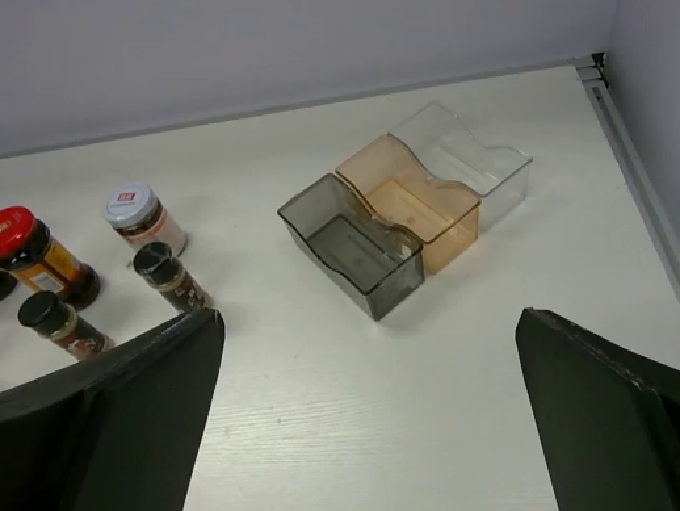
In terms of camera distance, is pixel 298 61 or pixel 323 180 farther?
pixel 298 61

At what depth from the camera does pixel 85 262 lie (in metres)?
0.691

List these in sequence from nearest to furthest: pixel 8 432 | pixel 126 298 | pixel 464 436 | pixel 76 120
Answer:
1. pixel 8 432
2. pixel 464 436
3. pixel 126 298
4. pixel 76 120

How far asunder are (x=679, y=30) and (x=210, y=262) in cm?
58.3

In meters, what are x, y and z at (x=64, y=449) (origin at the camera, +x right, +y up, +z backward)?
(-0.041, -0.029, -0.079)

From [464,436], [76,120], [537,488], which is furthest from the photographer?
[76,120]

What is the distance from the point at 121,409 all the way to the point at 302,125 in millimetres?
698

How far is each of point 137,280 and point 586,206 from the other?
0.543 metres

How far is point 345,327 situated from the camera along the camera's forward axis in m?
0.550

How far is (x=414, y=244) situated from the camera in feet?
1.743

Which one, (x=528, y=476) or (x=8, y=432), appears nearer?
(x=8, y=432)

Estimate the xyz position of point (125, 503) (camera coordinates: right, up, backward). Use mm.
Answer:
(-39, -45, -97)

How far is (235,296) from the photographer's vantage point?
606 mm

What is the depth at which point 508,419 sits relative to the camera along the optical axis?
1.511 feet

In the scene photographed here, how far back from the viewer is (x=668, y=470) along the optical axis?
0.234 ft

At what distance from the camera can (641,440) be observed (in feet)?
0.259

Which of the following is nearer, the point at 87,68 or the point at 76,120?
the point at 87,68

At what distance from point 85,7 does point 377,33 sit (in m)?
0.394

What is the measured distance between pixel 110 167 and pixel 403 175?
17.96 inches

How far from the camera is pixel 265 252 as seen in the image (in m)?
0.634

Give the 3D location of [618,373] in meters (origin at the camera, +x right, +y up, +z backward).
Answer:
(0.049, -0.021, -0.089)

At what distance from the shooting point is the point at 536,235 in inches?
22.17

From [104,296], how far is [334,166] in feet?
1.090
